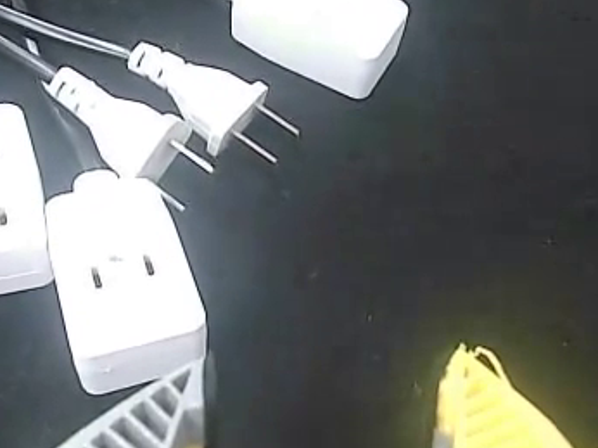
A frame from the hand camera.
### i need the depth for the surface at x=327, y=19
23.4 cm

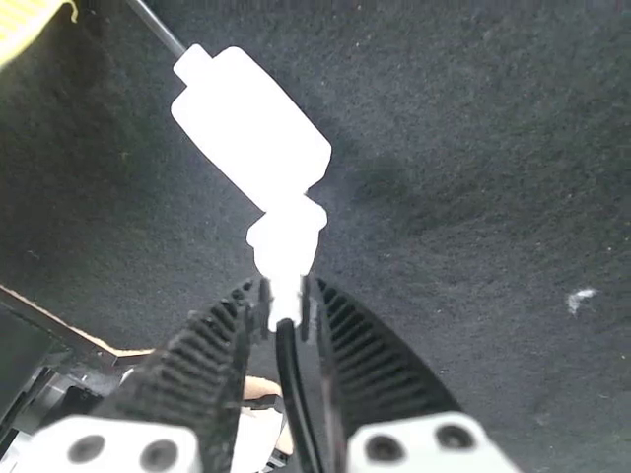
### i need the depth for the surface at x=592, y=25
12.7 cm

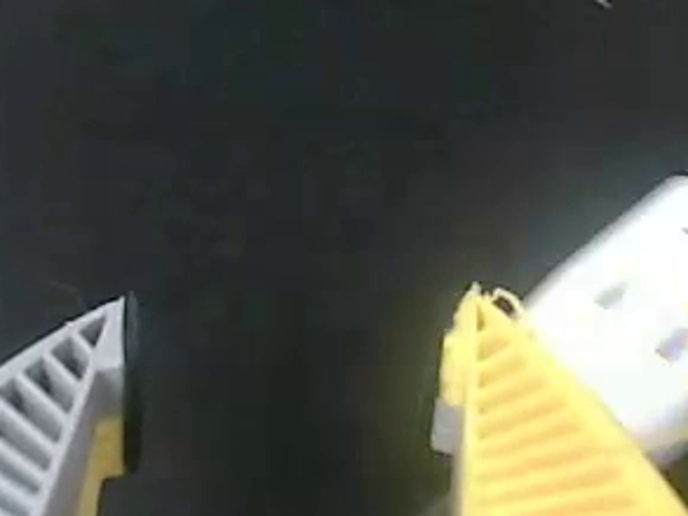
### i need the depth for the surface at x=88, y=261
18.3 cm

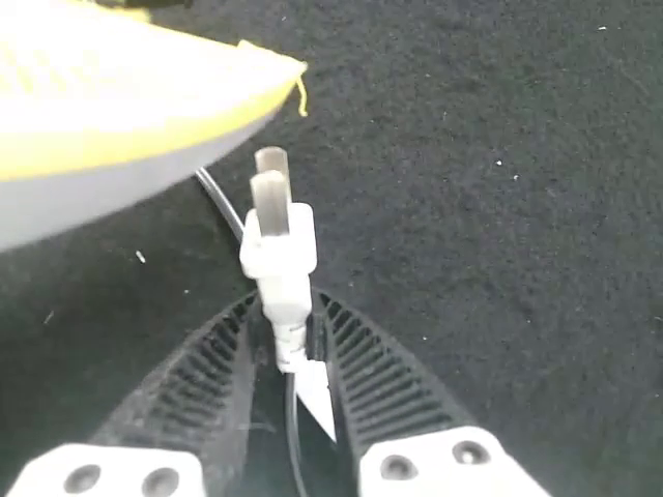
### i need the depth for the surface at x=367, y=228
17.2 cm

